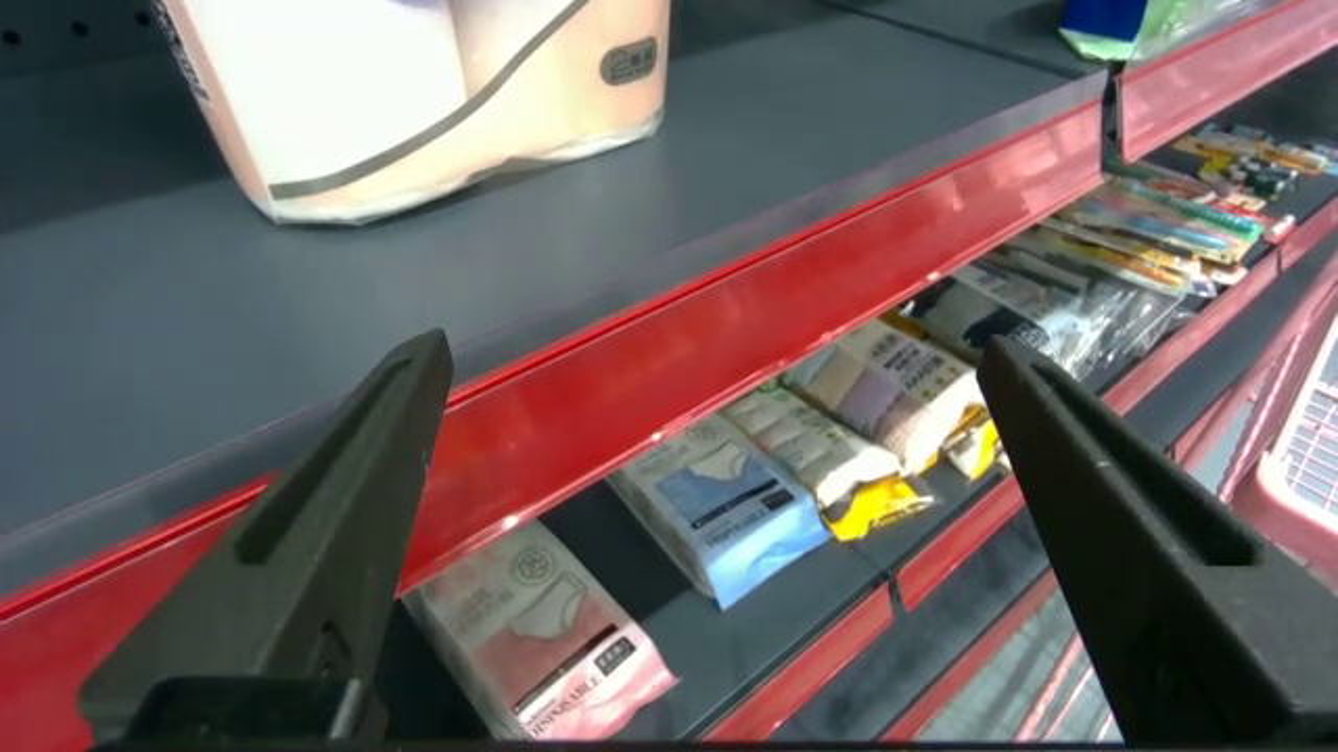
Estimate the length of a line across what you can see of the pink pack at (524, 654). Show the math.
Real span ≈ 12.4 cm
Edges: (468, 693), (609, 596)
Apparent span = √((609 − 468)² + (693 − 596)²) = 171 px
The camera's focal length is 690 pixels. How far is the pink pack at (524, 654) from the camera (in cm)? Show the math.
Depth = focal length × real span / apparent span = 690 × 12.4 / 171 = 50.0 cm
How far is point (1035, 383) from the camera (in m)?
0.108
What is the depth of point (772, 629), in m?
0.562
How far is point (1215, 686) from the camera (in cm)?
7.0
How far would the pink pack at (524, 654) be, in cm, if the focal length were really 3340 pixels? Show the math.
Depth = focal length × real span / apparent span = 3340 × 12.4 / 171 = 242.2 cm
